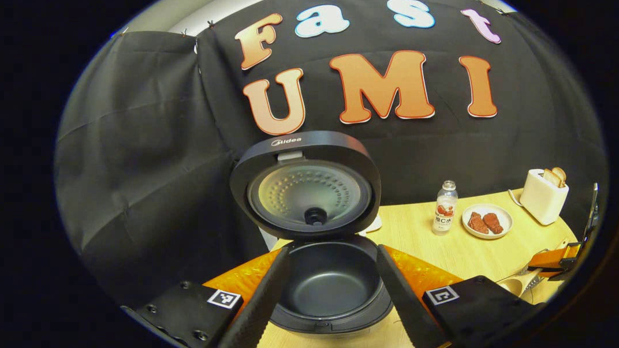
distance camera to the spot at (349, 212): 33.1 cm
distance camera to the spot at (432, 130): 55.8 cm
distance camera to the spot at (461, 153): 54.2 cm
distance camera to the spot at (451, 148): 55.5 cm
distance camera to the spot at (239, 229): 103.8 cm
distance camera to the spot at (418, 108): 53.7 cm
